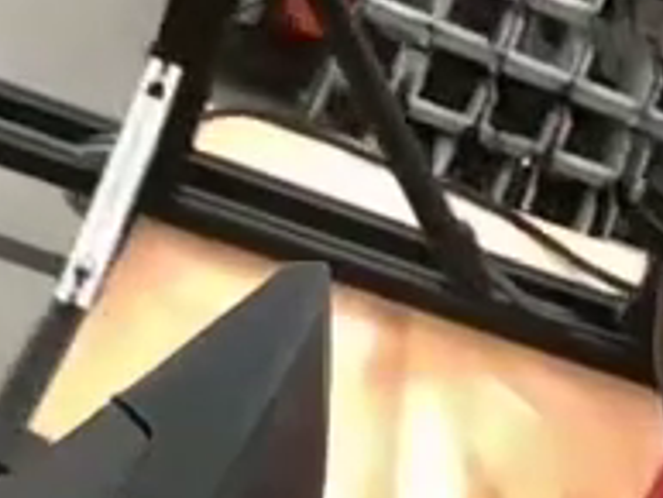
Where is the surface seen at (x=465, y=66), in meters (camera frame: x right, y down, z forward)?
(0.282, -0.383, 2.296)

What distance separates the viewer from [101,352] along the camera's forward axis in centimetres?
59.1

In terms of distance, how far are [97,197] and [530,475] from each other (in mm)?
286

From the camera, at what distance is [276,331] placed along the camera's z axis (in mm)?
88

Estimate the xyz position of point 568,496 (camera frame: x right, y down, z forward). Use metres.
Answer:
(0.131, 0.134, 0.622)

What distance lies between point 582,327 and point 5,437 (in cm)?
38.0

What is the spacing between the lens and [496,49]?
223.1 centimetres

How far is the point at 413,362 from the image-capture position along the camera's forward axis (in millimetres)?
674

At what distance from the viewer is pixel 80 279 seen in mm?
624

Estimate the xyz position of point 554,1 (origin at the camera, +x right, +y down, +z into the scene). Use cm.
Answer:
(45.1, -49.8, 218.2)

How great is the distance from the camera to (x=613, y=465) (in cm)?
65.7

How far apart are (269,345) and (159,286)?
57.1cm

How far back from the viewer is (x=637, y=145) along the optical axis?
2.332 metres

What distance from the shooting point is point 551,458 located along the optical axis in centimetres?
64.5

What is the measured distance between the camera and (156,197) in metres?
0.694
